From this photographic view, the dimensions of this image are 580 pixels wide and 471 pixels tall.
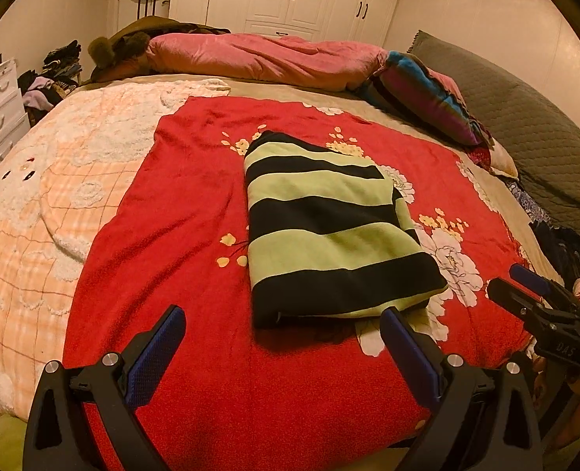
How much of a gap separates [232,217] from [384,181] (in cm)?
19.5

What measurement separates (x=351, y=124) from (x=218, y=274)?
0.516 m

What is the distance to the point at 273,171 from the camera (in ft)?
0.869

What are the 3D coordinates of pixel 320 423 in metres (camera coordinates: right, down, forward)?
(0.027, 0.160, 0.159)

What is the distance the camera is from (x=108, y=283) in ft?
0.612

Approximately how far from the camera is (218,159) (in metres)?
0.358

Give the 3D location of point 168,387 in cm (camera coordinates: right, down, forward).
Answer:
(-10.0, 12.5, 15.2)

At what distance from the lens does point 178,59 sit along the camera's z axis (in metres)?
0.662

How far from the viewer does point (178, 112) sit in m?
0.410

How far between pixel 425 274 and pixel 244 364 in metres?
0.190

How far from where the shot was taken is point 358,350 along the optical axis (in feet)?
0.697

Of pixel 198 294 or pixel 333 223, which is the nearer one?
pixel 198 294

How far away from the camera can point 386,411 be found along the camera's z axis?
17.0 cm

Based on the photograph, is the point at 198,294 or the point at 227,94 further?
the point at 227,94

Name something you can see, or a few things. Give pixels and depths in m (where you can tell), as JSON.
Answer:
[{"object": "green-and-black striped garment", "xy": [332, 235], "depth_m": 0.234}, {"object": "peach fleece blanket", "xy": [30, 203]}, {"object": "red floral blanket", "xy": [191, 219], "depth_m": 0.273}, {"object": "pink duvet", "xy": [269, 62], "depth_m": 0.686}]

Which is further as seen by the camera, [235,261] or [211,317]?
[235,261]

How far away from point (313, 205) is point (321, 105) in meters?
0.576

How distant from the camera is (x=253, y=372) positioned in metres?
0.181
